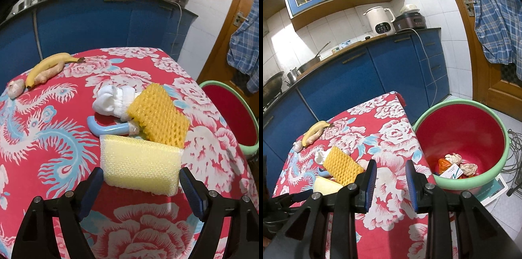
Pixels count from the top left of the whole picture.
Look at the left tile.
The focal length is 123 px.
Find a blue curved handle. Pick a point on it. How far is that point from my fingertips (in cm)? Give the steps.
Where the fingertips would meet: at (142, 168), depth ≈ 13.1 cm
Blue curved handle: at (105, 129), depth ≈ 14.2 cm
Forward = object depth − fingertip depth = 14.2 − 13.1 = 1.1 cm
Right of the fingertips ≈ -4.3 cm
Down from the fingertips ≈ -4.2 cm
Straight-line distance = √(forward² + right² + down²) = √(1.1² + (-4.3)² + (-4.2)²) = 6.1 cm
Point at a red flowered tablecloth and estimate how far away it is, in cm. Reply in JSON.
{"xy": [45, 123], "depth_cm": 14.7}
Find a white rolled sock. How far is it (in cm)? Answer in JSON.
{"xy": [113, 99], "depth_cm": 13.9}
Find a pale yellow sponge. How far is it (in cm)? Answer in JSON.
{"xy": [141, 163], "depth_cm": 11.9}
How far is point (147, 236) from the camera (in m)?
0.101
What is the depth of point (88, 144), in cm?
14.4
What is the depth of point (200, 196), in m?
0.070
